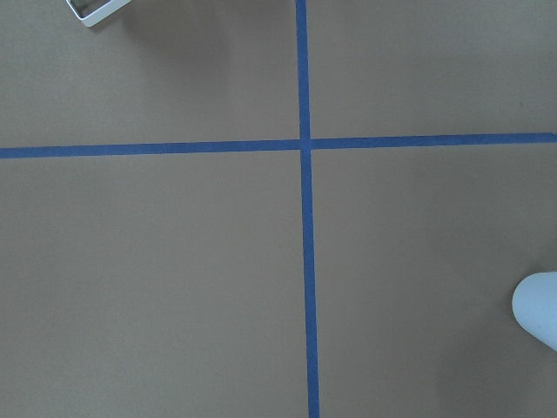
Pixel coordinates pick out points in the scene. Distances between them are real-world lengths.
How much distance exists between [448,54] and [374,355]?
0.951 feet

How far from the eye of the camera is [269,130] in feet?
1.245

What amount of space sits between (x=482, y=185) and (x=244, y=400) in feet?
0.971

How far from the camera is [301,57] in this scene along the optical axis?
38.2 cm

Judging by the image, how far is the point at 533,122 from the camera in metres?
0.378

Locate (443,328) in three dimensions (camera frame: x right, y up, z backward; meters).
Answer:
(0.151, -0.108, -0.372)

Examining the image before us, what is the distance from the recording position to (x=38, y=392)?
0.372m

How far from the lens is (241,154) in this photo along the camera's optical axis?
379 millimetres

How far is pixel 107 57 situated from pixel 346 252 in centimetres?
29.1

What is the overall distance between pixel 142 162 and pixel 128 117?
1.74 inches

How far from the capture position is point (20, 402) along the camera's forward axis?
372 mm

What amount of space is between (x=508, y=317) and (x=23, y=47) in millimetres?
521

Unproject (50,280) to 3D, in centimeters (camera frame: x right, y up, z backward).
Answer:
(-21.3, -6.5, -37.6)

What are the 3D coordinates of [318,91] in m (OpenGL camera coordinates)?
(0.037, 0.113, -0.381)

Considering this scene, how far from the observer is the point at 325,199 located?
0.377m

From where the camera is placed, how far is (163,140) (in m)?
0.380

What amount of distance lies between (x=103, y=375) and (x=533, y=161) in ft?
1.464

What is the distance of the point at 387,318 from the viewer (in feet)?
1.222
